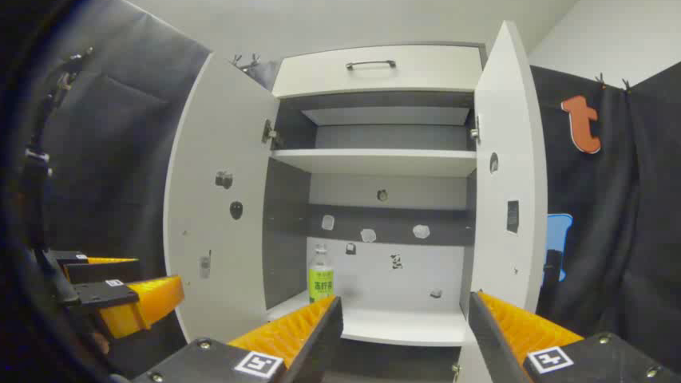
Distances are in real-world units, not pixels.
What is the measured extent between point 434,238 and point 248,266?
531 millimetres

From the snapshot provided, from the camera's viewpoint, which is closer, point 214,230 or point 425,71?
point 214,230

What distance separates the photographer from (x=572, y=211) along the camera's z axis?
637 mm

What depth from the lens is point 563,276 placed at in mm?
625

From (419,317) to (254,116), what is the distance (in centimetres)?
70.5

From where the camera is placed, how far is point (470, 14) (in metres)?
1.436

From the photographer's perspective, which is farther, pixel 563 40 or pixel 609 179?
pixel 563 40

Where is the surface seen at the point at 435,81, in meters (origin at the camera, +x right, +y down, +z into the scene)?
(0.198, -0.281, 0.493)

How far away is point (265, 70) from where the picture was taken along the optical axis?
3.362ft

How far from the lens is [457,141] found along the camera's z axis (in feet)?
2.348

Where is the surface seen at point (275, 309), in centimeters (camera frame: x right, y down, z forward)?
(-18.5, 34.1, 59.0)

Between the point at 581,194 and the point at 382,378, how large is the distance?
0.976 meters

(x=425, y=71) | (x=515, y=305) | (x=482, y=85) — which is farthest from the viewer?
(x=425, y=71)

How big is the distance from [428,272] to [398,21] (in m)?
2.188

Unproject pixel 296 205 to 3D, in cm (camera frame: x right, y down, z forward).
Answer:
(-13.2, 4.6, 75.3)

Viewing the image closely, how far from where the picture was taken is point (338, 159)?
0.607m

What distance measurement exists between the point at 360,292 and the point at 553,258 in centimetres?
70.6

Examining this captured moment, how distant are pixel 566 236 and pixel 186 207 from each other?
1.088 meters

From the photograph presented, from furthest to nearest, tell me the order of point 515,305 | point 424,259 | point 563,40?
point 563,40 > point 424,259 > point 515,305

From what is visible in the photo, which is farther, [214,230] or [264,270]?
[264,270]

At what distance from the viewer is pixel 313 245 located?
0.831 meters

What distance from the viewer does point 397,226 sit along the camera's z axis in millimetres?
761

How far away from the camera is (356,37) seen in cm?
200.4
